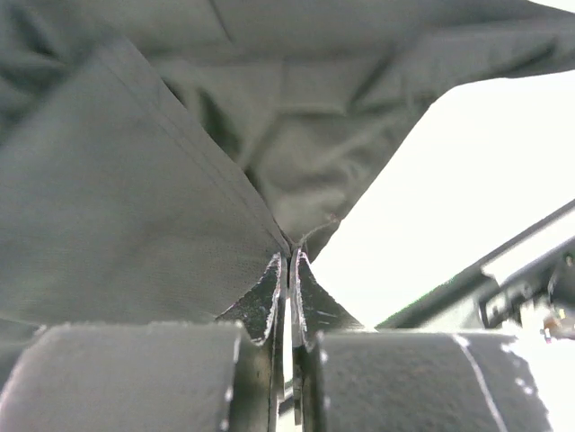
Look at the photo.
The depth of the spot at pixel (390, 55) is 241 millimeters.
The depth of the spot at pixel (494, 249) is 335 millimeters.
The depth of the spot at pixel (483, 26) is 252 millimeters.
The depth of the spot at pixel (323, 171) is 253 millimeters.
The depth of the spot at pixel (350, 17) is 224 millimeters.
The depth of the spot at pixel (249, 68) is 204 millimeters.
